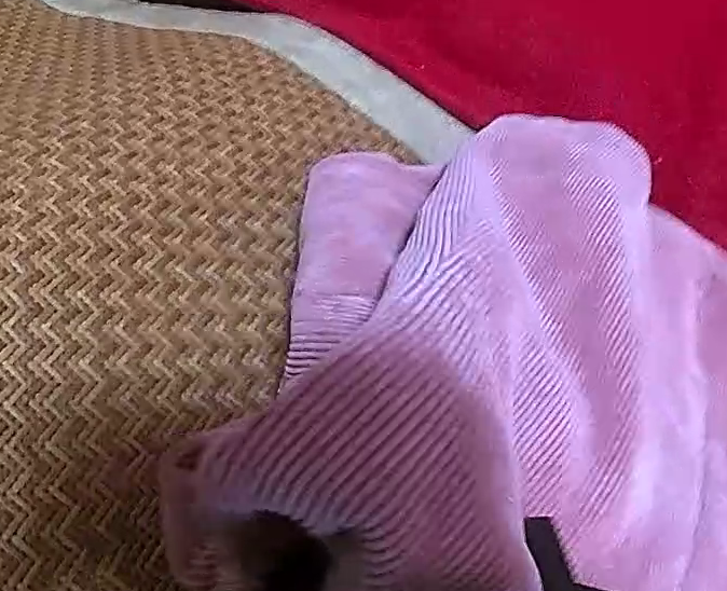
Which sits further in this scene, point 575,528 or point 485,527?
point 575,528

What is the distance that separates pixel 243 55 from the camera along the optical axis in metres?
0.28

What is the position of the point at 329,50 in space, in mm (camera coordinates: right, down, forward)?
(-19, -127, 326)

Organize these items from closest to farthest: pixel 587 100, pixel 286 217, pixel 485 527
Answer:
pixel 485 527, pixel 286 217, pixel 587 100

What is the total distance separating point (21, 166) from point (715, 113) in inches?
13.81

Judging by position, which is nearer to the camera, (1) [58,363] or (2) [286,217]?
(1) [58,363]

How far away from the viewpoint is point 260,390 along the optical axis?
0.17 m

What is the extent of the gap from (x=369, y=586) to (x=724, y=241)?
1.097 feet

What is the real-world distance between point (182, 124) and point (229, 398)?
0.11 m

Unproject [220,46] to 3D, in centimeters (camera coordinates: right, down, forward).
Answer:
(-6.7, -11.6, 28.7)

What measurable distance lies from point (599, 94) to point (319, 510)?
320mm

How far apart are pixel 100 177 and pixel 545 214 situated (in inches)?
5.44

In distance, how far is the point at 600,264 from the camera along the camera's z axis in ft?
0.61

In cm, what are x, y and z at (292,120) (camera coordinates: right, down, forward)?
(-2.9, -7.1, 26.2)

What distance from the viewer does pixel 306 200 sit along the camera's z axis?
0.21 m

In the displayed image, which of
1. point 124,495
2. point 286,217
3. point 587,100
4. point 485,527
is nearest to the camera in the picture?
point 485,527

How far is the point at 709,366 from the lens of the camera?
0.712 ft

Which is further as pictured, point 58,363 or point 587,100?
point 587,100

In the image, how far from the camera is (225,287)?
0.19 m

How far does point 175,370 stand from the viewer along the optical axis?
162 millimetres

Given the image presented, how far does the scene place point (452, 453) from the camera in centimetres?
10.2

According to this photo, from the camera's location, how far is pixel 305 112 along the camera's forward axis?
269mm

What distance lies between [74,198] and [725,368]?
229 millimetres
